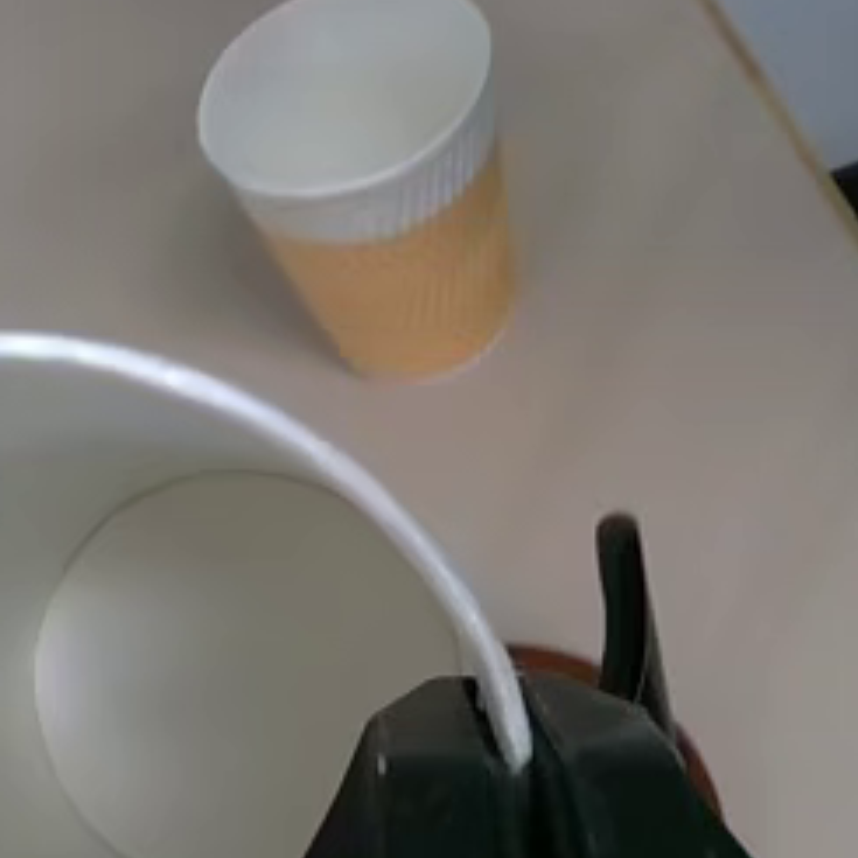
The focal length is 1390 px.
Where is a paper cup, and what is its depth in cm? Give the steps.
Location: (351, 103)
Endpoints: (238, 192), (499, 165)
Size in pixels = √((499 - 238)² + (192 - 165)²) = 262 px
Actual size ≈ 6.2 cm
Distance from the camera = focal length × actual size / size in pixels = 1390 × 6.2 / 262 = 32.9 cm
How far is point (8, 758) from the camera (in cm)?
15.6
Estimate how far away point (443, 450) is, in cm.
36.3
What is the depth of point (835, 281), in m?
0.354
